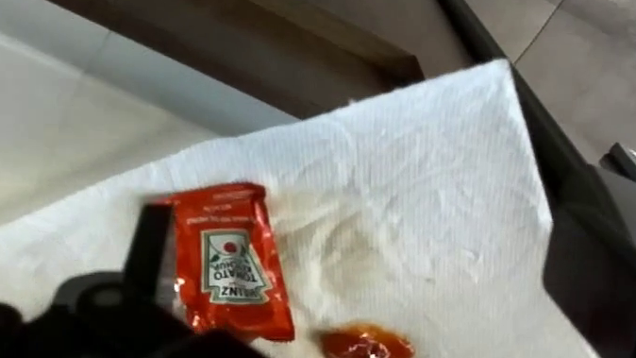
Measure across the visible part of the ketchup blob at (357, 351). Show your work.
Actual span ~ 3.5 cm
Endpoints: (321, 351), (413, 351)
Span in pixels = 413 - 321 = 92 px
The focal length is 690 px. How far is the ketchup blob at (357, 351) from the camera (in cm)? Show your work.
Depth = focal length * actual span / span in pixels = 690 * 3.5 / 92 = 26.2 cm
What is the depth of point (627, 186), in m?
0.39
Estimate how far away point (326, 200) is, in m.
0.23
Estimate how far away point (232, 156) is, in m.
0.22
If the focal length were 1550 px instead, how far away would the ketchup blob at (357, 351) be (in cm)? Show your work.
Depth = focal length * actual span / span in pixels = 1550 * 3.5 / 92 = 59.0 cm
